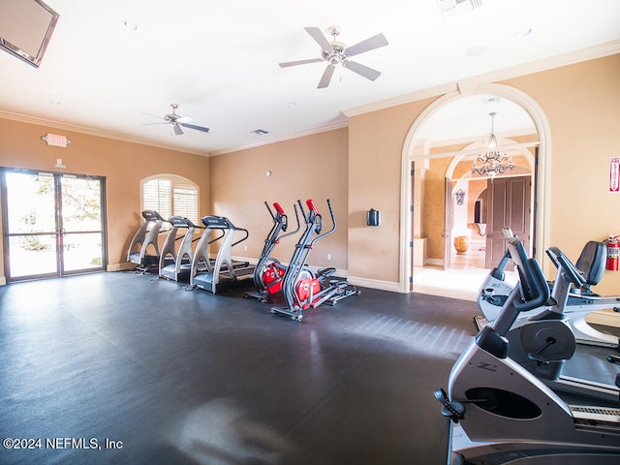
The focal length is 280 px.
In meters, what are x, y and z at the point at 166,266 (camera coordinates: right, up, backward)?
(-3.38, -0.81, -6.57)

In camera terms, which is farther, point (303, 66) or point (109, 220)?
point (109, 220)

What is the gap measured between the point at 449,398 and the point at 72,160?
830cm

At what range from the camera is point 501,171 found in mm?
6566

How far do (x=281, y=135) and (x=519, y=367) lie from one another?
6854 mm

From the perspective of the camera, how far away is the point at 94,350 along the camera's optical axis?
115 inches

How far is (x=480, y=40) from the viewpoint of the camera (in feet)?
11.1

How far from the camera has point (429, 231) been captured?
8.27m

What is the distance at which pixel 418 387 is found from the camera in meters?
2.29

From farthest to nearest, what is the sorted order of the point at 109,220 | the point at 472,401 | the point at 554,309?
the point at 109,220
the point at 554,309
the point at 472,401

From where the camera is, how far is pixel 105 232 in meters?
6.98

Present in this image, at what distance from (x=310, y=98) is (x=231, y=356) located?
171 inches

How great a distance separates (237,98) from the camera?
5.05m

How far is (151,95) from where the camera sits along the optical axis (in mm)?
4895

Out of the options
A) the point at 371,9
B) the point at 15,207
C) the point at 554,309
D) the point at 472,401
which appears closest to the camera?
the point at 472,401

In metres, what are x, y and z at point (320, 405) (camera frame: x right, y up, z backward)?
(0.08, -1.28, -2.07)

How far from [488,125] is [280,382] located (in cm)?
696

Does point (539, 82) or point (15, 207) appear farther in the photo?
point (15, 207)

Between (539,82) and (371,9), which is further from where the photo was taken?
(539,82)

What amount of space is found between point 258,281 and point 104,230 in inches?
191

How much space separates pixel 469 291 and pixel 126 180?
828 cm

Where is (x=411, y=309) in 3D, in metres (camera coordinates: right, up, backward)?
(1.52, -1.16, -4.21)

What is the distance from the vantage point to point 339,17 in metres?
3.03
